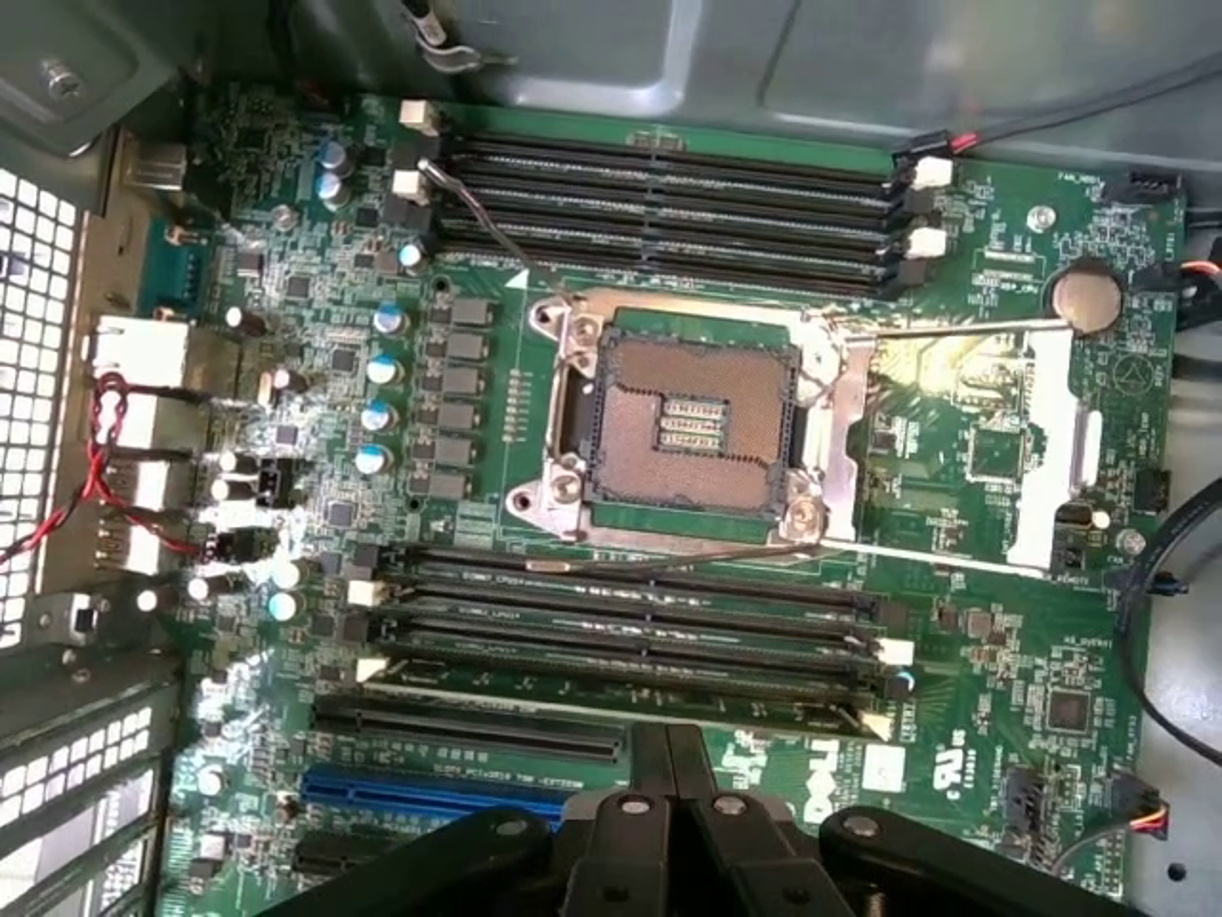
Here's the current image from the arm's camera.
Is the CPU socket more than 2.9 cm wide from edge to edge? Yes
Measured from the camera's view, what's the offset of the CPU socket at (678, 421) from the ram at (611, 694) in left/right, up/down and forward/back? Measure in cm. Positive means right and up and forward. [2.0, 7.7, 1.6]
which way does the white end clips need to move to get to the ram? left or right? left
